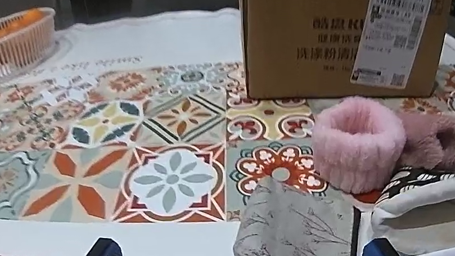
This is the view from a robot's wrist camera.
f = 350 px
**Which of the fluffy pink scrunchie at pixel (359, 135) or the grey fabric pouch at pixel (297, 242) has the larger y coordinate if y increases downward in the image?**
the grey fabric pouch

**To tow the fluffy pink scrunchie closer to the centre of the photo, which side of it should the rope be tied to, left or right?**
left

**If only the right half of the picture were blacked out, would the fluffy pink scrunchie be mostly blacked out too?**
yes

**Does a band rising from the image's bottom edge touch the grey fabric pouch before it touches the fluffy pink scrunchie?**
yes

